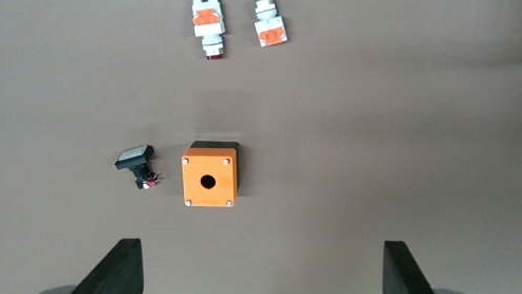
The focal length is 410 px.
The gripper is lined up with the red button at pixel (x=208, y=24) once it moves 3.9 in to the left and 5.6 in up.
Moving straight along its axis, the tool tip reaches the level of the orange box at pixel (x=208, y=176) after 16.5 in.
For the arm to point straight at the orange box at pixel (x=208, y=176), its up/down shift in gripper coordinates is 2.8 in down.
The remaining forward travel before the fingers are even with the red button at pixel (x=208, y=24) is 15.9 in.
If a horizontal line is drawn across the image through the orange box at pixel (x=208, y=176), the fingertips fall below it.
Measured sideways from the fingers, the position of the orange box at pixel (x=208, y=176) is 4.1 in to the left.
